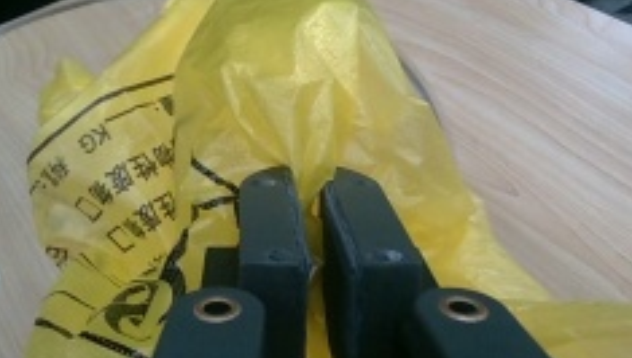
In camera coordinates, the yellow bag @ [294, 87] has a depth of 0.112 m.
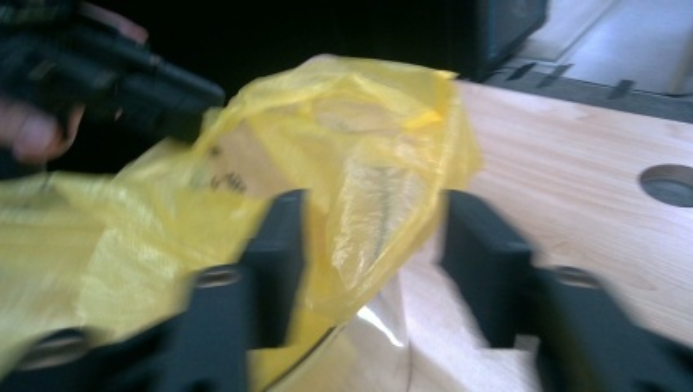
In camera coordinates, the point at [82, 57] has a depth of 0.182 m.
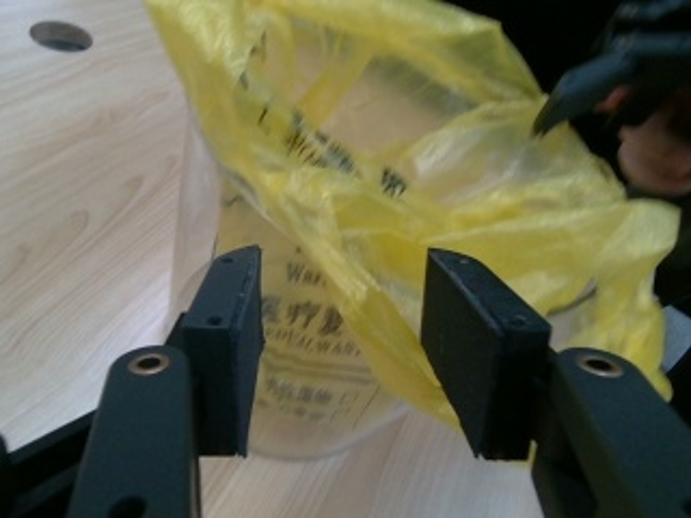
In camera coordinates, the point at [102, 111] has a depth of 0.344 m.
